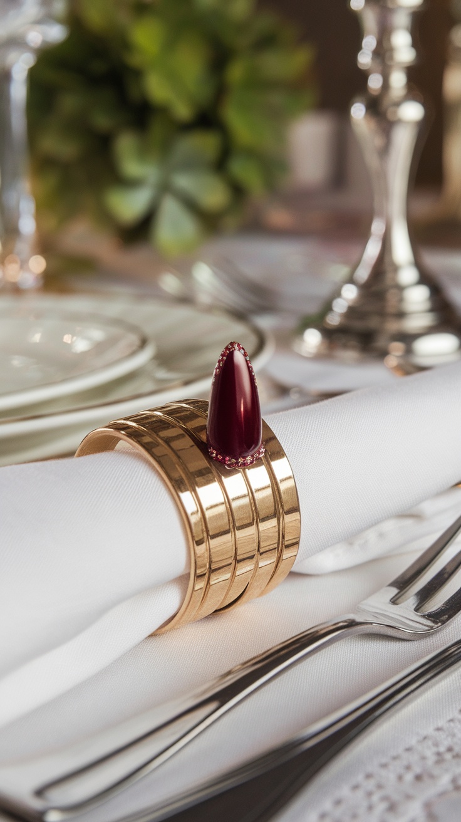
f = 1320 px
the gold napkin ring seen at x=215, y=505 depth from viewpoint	27.2cm
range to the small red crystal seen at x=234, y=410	27.6cm
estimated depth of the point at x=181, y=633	28.5cm
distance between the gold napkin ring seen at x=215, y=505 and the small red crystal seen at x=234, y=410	2.0cm
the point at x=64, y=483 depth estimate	27.1cm
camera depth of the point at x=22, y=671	25.6cm
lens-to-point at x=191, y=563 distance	27.1cm
